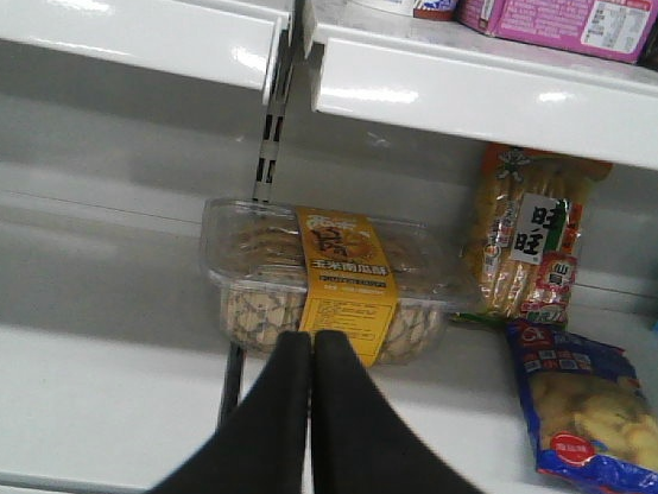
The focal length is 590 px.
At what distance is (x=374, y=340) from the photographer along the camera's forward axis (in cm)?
49.4

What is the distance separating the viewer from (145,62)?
239 millimetres

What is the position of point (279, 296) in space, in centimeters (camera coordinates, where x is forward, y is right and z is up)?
(46.4, -3.9, -3.9)

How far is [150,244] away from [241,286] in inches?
9.03

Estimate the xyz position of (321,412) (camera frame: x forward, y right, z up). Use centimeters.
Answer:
(9.3, -0.1, -2.6)

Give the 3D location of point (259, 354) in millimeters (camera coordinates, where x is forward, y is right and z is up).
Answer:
(509, -60, -93)

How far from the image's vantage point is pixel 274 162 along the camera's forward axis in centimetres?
64.2

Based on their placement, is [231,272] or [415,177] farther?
[415,177]

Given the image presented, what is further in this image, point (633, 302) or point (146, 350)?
point (633, 302)

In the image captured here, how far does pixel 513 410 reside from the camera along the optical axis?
51.8 cm

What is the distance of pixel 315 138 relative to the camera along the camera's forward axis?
24.78 inches

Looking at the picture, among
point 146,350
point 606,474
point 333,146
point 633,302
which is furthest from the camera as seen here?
point 633,302

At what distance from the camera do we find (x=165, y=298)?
56.0cm

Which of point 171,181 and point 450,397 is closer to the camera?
point 450,397

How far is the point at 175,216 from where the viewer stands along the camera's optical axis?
66.8cm

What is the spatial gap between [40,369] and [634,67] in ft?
1.47

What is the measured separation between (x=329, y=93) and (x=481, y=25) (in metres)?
0.14

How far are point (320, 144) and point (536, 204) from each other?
232mm

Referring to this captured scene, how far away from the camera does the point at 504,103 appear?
0.767 feet

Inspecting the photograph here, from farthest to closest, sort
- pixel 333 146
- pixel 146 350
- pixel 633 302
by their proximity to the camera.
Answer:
pixel 633 302
pixel 333 146
pixel 146 350

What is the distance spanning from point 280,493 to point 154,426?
0.39 m

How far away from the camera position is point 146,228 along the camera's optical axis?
669mm

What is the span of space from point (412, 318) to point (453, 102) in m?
0.28
